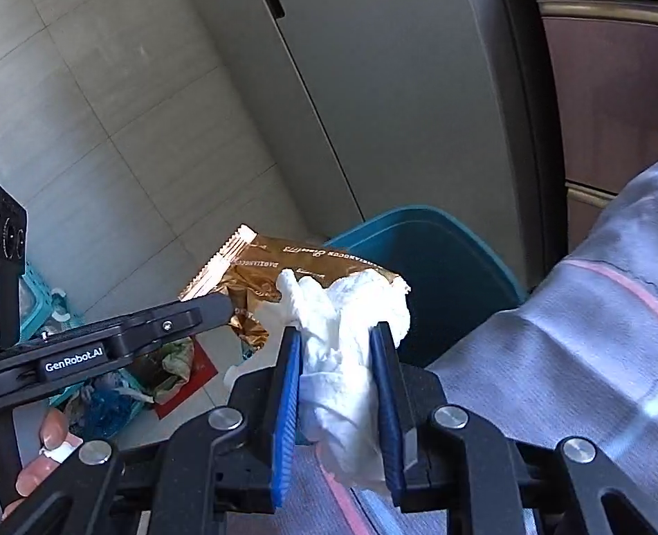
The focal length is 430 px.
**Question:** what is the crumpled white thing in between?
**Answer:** the two gripper jaws

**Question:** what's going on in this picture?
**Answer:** a black gripper is holding a crumpled white tissue and a shiny brown wrapper above an open container, with a tiled floor and some cloth around it.

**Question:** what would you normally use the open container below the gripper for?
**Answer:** it's normally used for collecting trash.

**Question:** How much distance separates the camera from the surface at column 319, row 238 in meters? Roughly is fine.
**Answer:** around 1.55 meters

